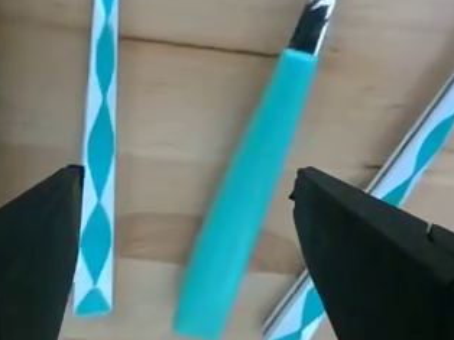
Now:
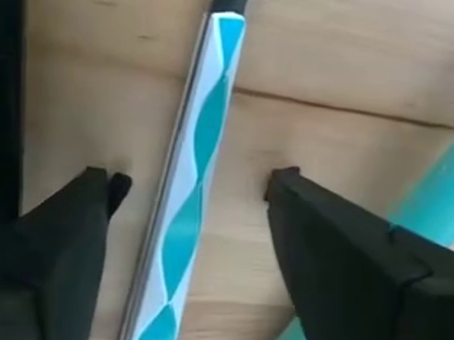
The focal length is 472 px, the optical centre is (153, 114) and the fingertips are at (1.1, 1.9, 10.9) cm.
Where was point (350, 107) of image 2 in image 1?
[207, 45]
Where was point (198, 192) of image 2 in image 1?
[105, 112]
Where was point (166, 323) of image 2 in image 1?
[101, 222]
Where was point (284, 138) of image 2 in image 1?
[166, 72]
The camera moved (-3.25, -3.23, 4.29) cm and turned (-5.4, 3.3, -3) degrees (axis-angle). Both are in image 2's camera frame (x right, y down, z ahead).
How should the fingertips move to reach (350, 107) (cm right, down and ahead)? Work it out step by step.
Same point in image 1: (207, 45)
Lens distortion: small
With the camera's turn undone = (207, 45) rotated by (5.4, -3.3, 3) degrees = (185, 2)
Disparity in x = 185 - 350 = -165 px
Pixels from centre = 185 - 153 = 32 px
Depth = (focal length * move right - pixels from centre * move ahead) / disparity = (472 * (-3.25) - 32 * 4.29) / (-165) = (-1534 - 137.28) / (-165) = -1671.28 / (-165) = 10.1 cm
Right of the camera = (x - centre x) * depth / focal length = (350 - 153) * 10.1 / 472 = 4.2 cm
Down from the camera = (y - centre y) * depth / focal length = (107 - 114) * 10.1 / 472 = -0.1 cm
From the fingertips = (right, down, depth) - fingertips = (4.2, -0.1, 10.1) - (1.1, 1.9, 10.9) = (3.1, -2.0, -0.8) cm
Would the fingertips close on that exact spot? no
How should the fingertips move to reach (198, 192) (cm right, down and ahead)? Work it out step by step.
Same point in image 1: (105, 112)
Lens distortion: small
With the camera's turn undone = (105, 112) rotated by (5.4, -3.3, 3) degrees = (78, 64)
Disparity in y = 64 - 192 = -128 px
Pixels from centre = 64 - 114 = -50 px
Depth = (focal length * move down - pixels from centre * move ahead) / disparity = (472 * (-3.23) - (-50) * 4.29) / (-128) = (-1524.56 - (-214.5)) / (-128) = -1310.06 / (-128) = 10.2 cm
Right of the camera = (x - centre x) * depth / focal length = (198 - 153) * 10.2 / 472 = 1.0 cm
Down from the camera = (y - centre y) * depth / focal length = (192 - 114) * 10.2 / 472 = 1.7 cm
From the fingertips = (right, down, depth) - fingertips = (1.0, 1.7, 10.2) - (1.1, 1.9, 10.9) = (-0.1, -0.2, -0.7) cm
Would the fingertips close on that exact spot? yes
